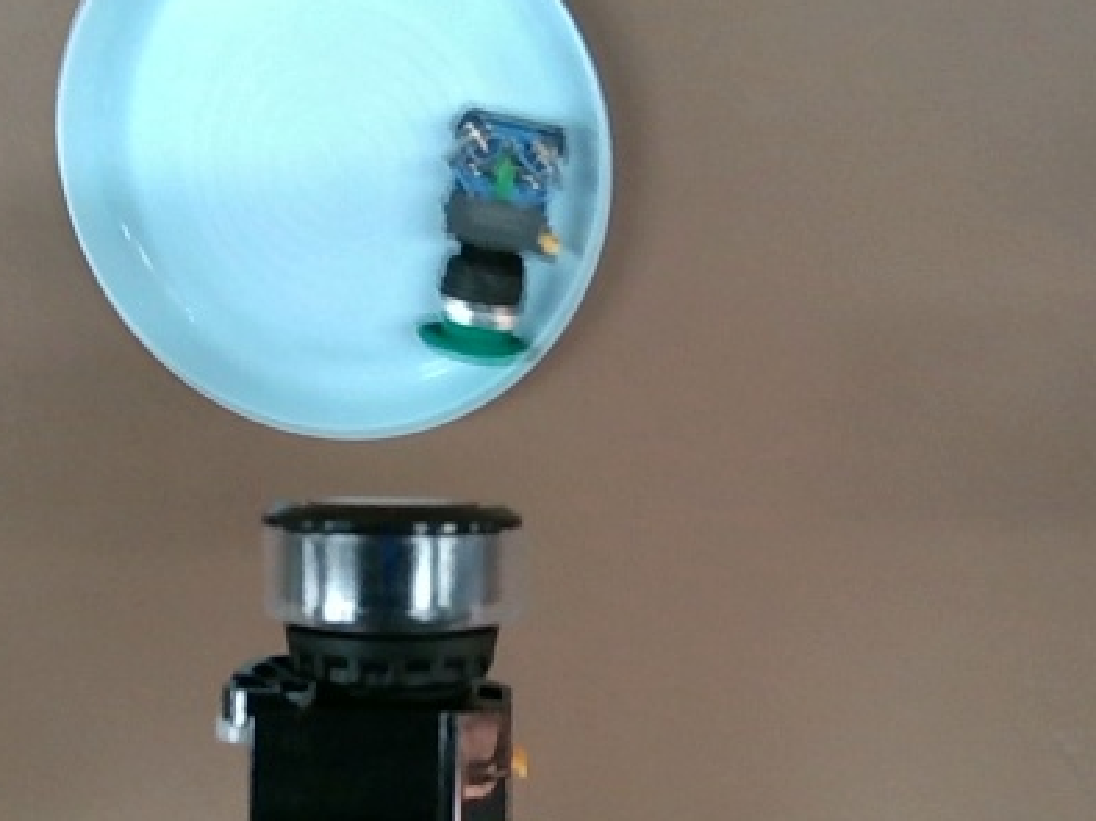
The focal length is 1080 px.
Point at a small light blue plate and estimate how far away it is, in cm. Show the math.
Pixel: (289, 34)
Edges: (59, 147), (609, 147)
Span in pixels = 609 - 59 = 550 px
Physical span ≈ 18.3 cm
Depth = focal length · physical span / span in pixels = 1080 · 18.3 / 550 = 35.9 cm
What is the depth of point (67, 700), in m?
0.487
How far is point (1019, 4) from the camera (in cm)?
32.4
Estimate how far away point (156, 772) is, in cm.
50.0
